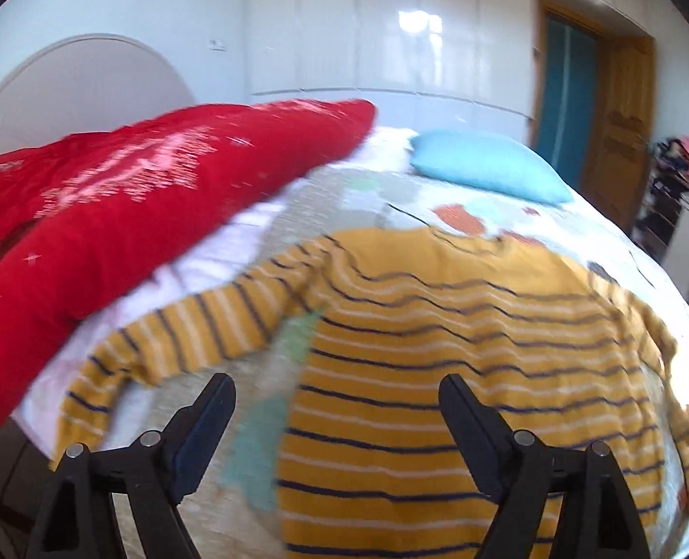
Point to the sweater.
(485, 347)
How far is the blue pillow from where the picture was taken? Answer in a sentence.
From where the picture was taken, the blue pillow is about 587 millimetres away.
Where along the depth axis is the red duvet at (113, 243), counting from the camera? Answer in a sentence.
The range from the camera to the red duvet at (113, 243) is 277 millimetres.
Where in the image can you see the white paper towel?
I don't see any white paper towel in this image.
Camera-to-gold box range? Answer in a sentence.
This photo doesn't show any gold box.
